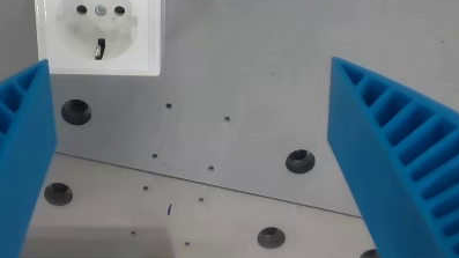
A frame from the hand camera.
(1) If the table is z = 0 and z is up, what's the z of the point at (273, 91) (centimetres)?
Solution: 0 cm
